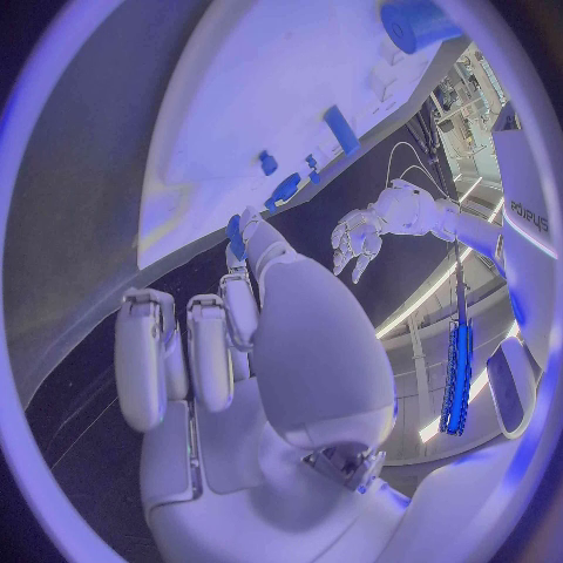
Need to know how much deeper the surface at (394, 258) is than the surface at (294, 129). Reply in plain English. The distance from the camera to the surface at (394, 258) exceeds that to the surface at (294, 129) by 94.7cm.
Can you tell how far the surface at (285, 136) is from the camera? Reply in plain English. The distance between the lens and the surface at (285, 136) is 10.8cm.
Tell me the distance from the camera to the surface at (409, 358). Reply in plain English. The range from the camera to the surface at (409, 358) is 211.4cm.
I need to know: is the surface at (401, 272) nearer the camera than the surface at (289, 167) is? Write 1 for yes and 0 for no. 0
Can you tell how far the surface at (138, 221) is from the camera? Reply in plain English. The surface at (138, 221) has a depth from the camera of 8.8cm.
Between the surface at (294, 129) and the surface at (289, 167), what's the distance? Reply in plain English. Taking depth into account, the surface at (294, 129) and the surface at (289, 167) are 11.4cm apart.
